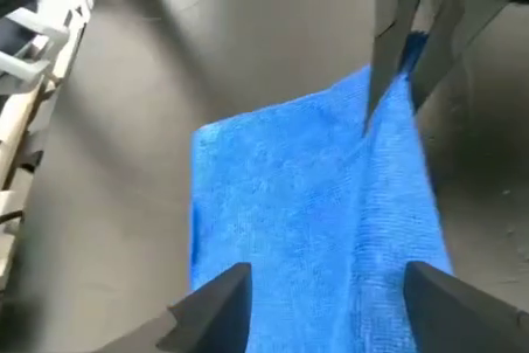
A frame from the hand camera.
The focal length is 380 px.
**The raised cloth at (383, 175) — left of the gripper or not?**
no

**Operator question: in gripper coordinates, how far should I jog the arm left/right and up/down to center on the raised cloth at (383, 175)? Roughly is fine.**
2 cm right / 2 cm up

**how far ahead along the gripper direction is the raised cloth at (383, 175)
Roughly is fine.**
3 cm

